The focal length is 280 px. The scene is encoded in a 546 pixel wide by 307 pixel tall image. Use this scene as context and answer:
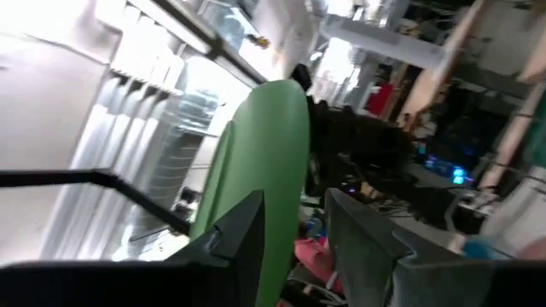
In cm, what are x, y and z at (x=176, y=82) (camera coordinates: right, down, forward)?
(-77.8, -56.5, 224.2)

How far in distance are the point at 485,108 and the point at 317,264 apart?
1.929m

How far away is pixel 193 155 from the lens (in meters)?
2.799

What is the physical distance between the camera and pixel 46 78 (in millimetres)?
1601

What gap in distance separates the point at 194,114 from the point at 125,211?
1.012 meters

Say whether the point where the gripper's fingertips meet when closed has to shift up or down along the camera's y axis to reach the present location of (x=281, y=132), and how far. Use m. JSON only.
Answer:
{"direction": "up", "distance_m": 0.032}

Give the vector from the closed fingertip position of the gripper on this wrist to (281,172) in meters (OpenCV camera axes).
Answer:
(-0.005, -0.006, 0.065)

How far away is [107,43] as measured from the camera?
182.4 centimetres

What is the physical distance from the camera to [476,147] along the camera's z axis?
2.393 meters

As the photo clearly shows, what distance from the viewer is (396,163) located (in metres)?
0.422

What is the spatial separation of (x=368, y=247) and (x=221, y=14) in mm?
2763

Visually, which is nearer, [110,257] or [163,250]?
[110,257]

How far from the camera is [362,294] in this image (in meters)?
0.078

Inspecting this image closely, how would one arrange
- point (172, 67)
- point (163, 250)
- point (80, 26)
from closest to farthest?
point (80, 26) → point (172, 67) → point (163, 250)

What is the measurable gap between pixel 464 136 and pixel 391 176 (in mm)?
2475

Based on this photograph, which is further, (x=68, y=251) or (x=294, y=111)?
(x=68, y=251)

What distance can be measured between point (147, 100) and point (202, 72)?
0.602 metres

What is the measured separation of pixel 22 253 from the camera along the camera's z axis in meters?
1.972

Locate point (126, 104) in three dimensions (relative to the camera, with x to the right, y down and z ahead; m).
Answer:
(-1.012, -0.330, 1.919)

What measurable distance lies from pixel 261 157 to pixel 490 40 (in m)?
5.119

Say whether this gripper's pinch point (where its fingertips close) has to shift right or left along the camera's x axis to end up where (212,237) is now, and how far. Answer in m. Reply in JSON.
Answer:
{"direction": "left", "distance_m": 0.024}

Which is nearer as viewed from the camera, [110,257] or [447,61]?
[447,61]

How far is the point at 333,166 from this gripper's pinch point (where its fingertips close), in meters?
0.251

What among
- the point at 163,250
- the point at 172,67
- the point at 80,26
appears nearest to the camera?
the point at 80,26

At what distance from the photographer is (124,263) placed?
0.034m

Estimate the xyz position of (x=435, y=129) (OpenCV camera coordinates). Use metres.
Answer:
(1.501, -0.209, 2.534)

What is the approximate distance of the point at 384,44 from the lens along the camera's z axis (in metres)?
2.017
